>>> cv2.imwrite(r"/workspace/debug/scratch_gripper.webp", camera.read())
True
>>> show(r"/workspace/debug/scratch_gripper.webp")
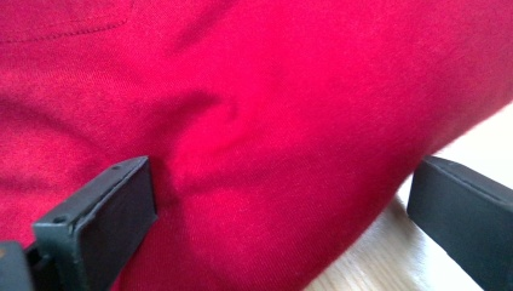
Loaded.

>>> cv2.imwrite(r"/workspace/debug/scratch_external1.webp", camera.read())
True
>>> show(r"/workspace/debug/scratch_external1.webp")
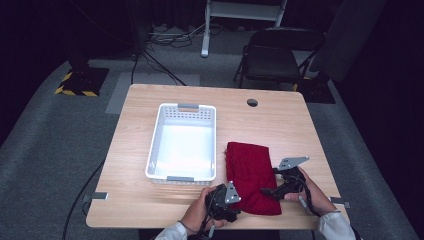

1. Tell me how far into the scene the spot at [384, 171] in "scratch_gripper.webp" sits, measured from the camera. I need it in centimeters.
Roughly 8.2 cm from the viewpoint.
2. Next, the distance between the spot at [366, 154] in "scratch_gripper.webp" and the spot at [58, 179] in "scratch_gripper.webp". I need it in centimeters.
About 10.6 cm apart.
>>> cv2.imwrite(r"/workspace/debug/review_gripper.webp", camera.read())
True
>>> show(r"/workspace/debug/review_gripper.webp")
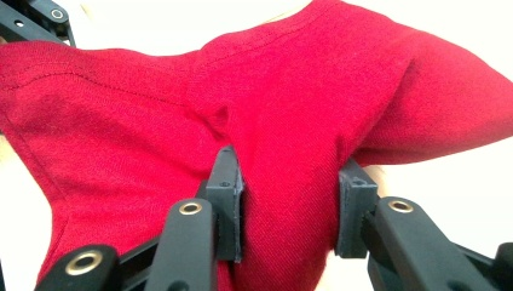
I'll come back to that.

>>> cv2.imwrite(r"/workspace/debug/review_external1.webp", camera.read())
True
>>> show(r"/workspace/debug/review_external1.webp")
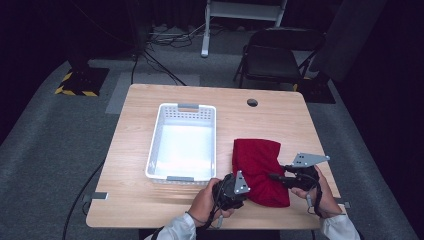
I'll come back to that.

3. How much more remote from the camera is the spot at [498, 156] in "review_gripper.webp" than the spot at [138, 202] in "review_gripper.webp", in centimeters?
Approximately 9.2 cm.
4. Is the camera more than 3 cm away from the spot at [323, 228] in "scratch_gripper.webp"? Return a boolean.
True
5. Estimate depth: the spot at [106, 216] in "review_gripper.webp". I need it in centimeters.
Somewhere near 9.6 cm.
